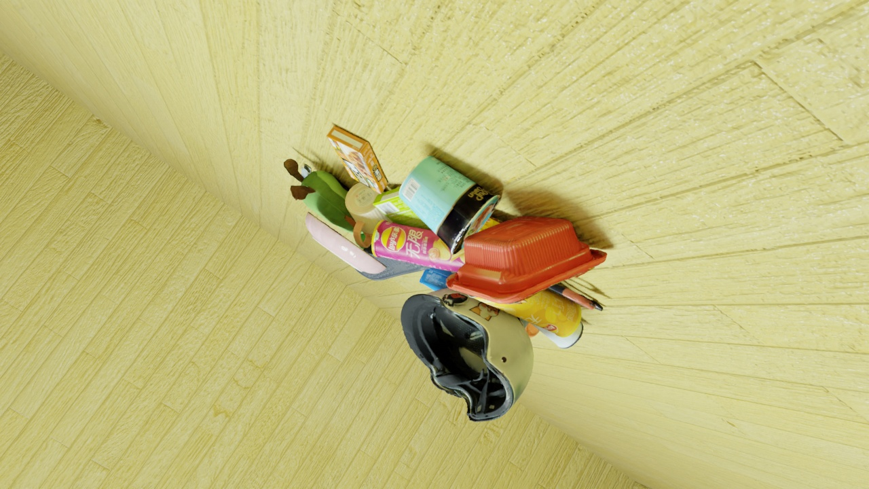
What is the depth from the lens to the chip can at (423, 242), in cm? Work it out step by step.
Edge pixels: (372, 236), (464, 256)
True span across the line of sight ≈ 17.3 cm
Span in pixels = √((464 - 372)² + (256 - 236)²) = 94 px
Focal length ≈ 620 px
Distance from the camera = focal length · true span / span in pixels = 620 · 17.3 / 94 = 114.1 cm
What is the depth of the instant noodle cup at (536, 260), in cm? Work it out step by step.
Edge pixels: (449, 288), (576, 233)
True span across the line of sight ≈ 19.1 cm
Span in pixels = √((576 - 449)² + (288 - 233)²) = 138 px
Distance from the camera = focal length · true span / span in pixels = 620 · 19.1 / 138 = 85.8 cm
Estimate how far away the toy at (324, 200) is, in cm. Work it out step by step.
Edge pixels: (285, 161), (352, 232)
True span across the line of sight ≈ 21.3 cm
Span in pixels = √((352 - 285)² + (232 - 161)²) = 98 px
Distance from the camera = focal length · true span / span in pixels = 620 · 21.3 / 98 = 134.8 cm
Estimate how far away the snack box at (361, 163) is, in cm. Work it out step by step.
Edge pixels: (339, 126), (378, 193)
True span across the line of sight ≈ 13.7 cm
Span in pixels = √((378 - 339)² + (193 - 126)²) = 78 px
Distance from the camera = focal length · true span / span in pixels = 620 · 13.7 / 78 = 108.9 cm
